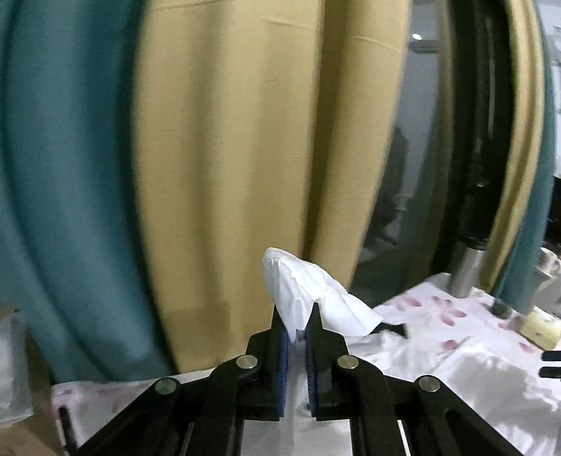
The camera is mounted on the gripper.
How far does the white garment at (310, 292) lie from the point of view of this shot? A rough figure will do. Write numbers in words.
One hundred twenty millimetres.
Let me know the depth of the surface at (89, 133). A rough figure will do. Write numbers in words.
One hundred eighty-five millimetres.
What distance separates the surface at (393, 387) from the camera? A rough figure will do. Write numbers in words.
Sixty-four millimetres.
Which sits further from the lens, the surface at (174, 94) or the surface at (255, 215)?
The surface at (255, 215).
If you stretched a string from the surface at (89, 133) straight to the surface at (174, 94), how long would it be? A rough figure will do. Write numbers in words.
Ninety-one millimetres.
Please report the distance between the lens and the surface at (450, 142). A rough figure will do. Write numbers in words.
Nine hundred two millimetres.
